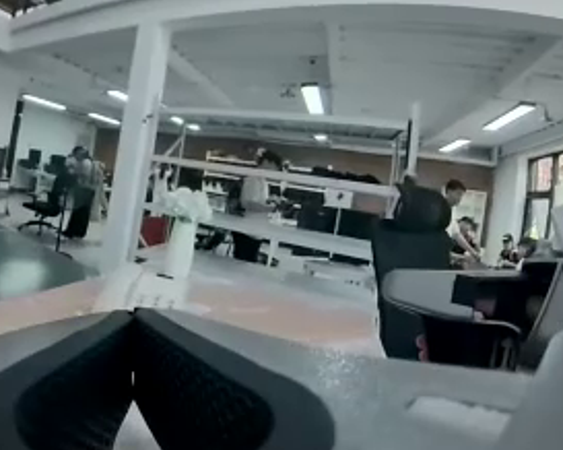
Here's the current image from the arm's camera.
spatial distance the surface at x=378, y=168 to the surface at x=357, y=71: 3.34 m
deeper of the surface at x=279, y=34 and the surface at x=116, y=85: the surface at x=116, y=85
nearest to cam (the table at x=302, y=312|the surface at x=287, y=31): the table at x=302, y=312
